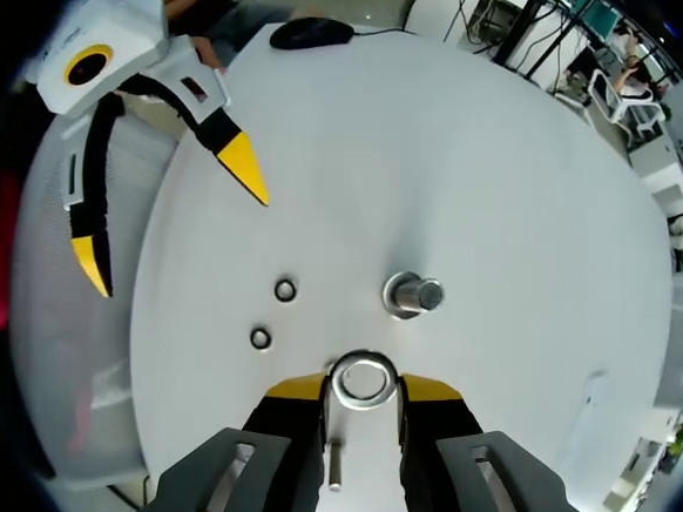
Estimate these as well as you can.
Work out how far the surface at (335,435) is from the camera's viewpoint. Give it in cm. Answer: 17.0 cm
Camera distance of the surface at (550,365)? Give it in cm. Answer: 17.9 cm
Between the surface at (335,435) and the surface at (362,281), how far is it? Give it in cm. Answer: 13.4 cm
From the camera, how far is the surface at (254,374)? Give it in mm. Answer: 179 mm
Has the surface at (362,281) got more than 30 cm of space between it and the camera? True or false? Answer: False
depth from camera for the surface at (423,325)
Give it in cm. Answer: 18.7 cm
